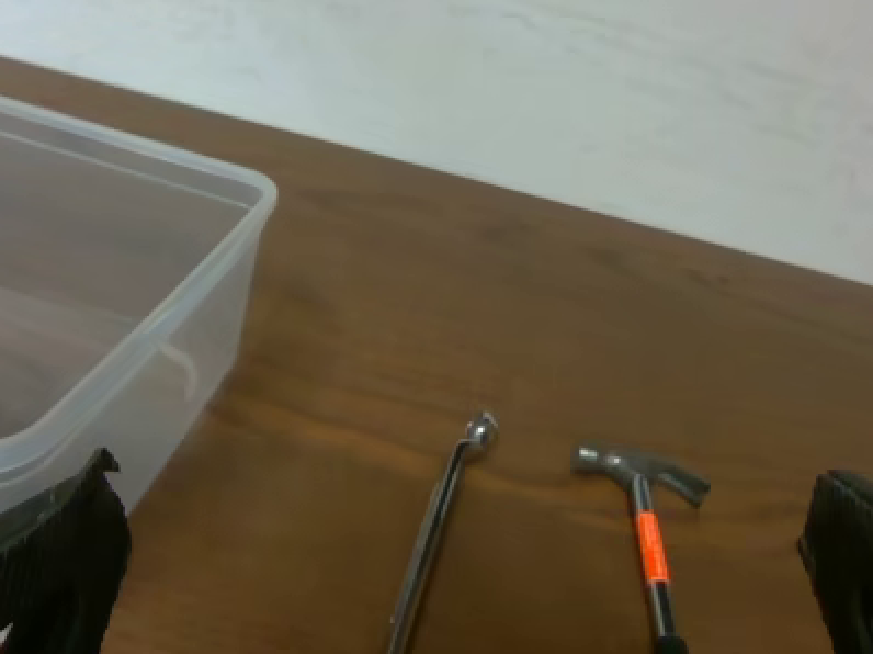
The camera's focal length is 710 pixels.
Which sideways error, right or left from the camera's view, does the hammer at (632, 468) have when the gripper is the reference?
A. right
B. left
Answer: A
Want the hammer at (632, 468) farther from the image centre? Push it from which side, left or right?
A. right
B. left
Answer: B
